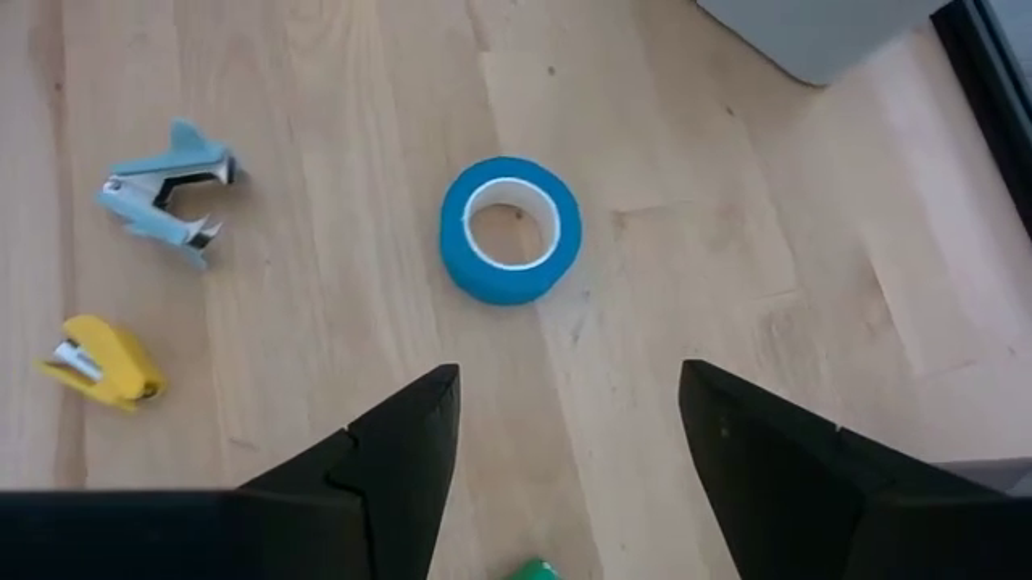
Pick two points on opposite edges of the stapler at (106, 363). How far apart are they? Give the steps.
Real size ≈ 2.6 cm
Edge pixels: (90, 396), (123, 330)
Size in pixels = √((123 - 90)² + (396 - 330)²) = 74 px
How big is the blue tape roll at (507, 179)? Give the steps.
Real size ≈ 6.5 cm
Edge pixels: (511, 158), (511, 303)
Size in pixels = 303 - 158 = 145 px
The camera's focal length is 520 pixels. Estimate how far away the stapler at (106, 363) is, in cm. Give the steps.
Distance = focal length · real size / size in pixels = 520 · 2.6 / 74 = 18.3 cm
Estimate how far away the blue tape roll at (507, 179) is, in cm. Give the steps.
Distance = focal length · real size / size in pixels = 520 · 6.5 / 145 = 23.3 cm
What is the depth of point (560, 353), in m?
0.239
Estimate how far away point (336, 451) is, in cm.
6.7
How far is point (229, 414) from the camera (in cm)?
20.9
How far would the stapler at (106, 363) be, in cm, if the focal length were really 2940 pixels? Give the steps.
Distance = focal length · real size / size in pixels = 2940 · 2.6 / 74 = 103.3 cm
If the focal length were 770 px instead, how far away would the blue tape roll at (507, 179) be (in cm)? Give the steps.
Distance = focal length · real size / size in pixels = 770 · 6.5 / 145 = 34.5 cm
